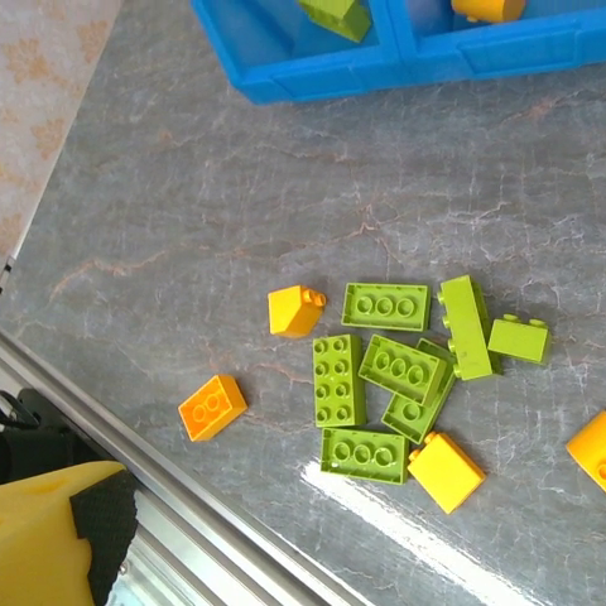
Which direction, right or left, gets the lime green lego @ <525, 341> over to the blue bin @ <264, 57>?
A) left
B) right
A

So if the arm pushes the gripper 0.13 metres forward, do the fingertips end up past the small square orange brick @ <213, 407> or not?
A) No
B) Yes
A

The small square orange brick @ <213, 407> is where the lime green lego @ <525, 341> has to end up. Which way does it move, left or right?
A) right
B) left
B

